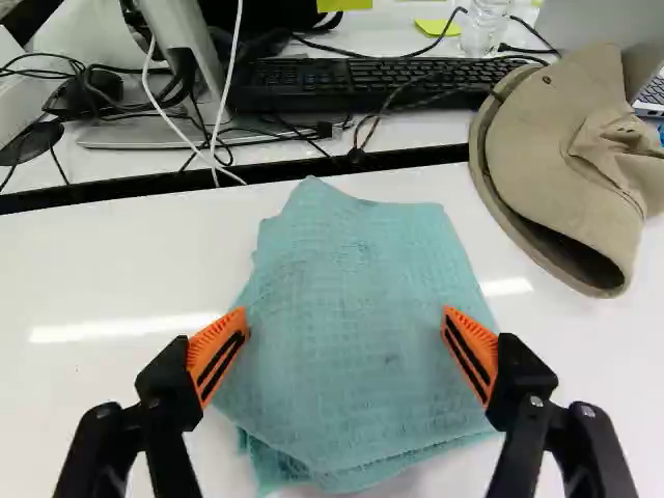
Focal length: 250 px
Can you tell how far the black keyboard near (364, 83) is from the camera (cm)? 31.0 centimeters
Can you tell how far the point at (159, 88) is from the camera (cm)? 33.6 centimeters
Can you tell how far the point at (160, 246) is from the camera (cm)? 23.1 centimeters
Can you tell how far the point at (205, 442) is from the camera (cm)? 15.5 centimeters
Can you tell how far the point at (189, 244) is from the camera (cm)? 23.2 centimeters
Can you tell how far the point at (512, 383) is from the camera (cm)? 10.8 centimeters
